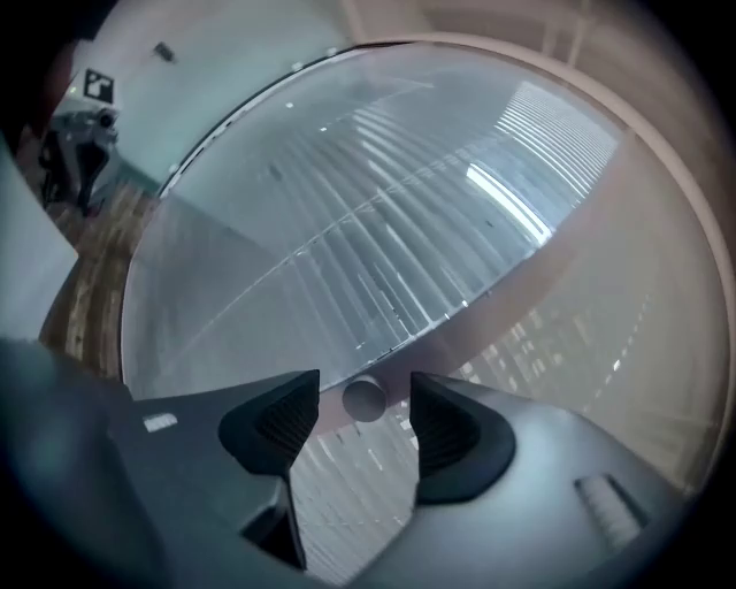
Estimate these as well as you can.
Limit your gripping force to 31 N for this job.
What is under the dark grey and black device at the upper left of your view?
A brown wood-look floor.
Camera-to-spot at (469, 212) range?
roughly 0.159 metres
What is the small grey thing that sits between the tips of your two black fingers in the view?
It looks like a knob.
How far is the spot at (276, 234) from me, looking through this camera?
roughly 0.227 metres
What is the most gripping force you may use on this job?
31 N
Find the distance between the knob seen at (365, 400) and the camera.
roughly 0.115 metres
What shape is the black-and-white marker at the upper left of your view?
The marker is roughly square.
